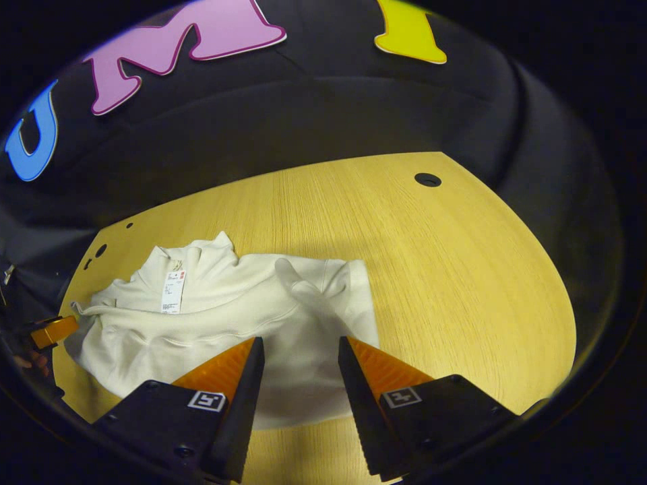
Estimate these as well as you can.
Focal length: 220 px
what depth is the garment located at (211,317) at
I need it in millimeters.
224 mm.
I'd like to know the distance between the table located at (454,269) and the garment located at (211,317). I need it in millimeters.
315 mm.
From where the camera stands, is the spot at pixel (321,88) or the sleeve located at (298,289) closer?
The sleeve located at (298,289).
